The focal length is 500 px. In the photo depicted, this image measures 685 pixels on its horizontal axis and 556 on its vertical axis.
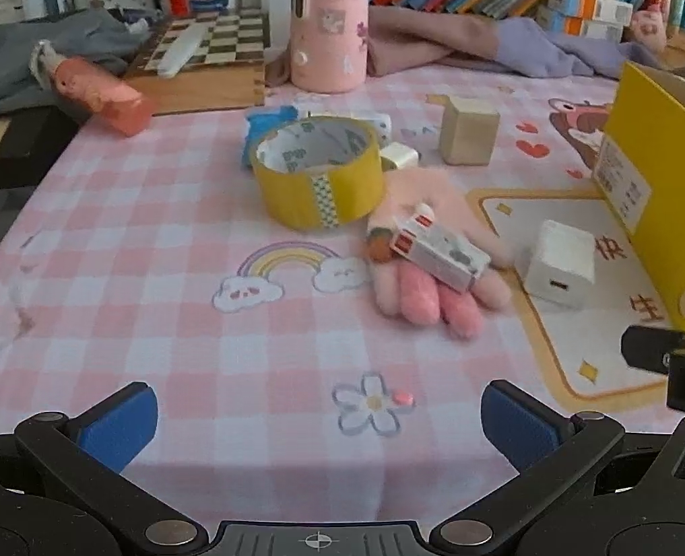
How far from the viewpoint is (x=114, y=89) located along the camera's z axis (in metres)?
0.413

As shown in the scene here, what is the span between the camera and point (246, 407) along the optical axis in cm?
23.9

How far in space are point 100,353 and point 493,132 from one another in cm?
34.1

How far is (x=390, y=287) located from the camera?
0.290 metres

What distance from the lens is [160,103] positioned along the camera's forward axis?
18.08 inches

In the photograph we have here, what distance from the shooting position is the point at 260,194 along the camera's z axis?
371 mm

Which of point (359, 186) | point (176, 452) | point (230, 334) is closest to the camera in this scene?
point (176, 452)

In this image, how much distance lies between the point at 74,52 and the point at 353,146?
1.150 ft

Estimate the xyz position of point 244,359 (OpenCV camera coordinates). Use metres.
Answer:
(-0.051, 0.043, 0.260)

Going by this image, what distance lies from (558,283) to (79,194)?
360 mm

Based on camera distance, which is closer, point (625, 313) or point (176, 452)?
point (176, 452)

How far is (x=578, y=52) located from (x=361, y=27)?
37.2 centimetres

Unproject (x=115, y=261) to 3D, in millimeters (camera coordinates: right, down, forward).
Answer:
(-150, -10, 310)

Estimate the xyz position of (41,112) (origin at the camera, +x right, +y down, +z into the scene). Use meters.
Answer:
(-0.314, -0.172, 0.439)

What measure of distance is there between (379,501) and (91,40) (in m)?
0.546

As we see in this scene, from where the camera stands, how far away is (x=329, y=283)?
12.00 inches

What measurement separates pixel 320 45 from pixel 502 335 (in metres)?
0.360

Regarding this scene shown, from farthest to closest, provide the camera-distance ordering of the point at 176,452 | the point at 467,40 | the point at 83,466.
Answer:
the point at 467,40, the point at 176,452, the point at 83,466

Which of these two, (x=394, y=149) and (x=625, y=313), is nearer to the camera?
(x=625, y=313)

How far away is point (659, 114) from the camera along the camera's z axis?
0.992 feet

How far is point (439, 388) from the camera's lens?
0.252m

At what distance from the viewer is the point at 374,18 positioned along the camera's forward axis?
0.586 meters
